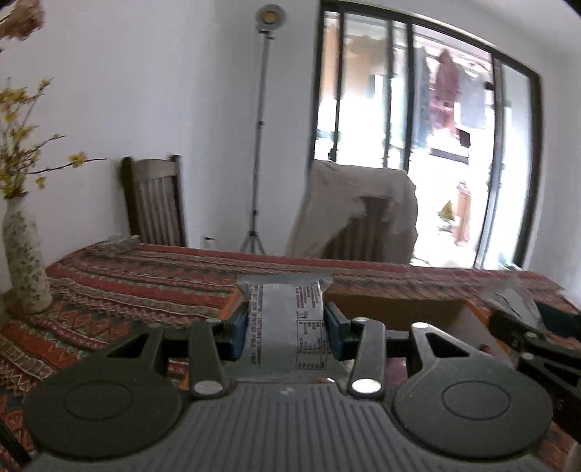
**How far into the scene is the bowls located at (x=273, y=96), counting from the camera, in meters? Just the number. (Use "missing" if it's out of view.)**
missing

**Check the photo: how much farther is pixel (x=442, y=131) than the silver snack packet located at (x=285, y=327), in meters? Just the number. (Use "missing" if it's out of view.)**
2.81

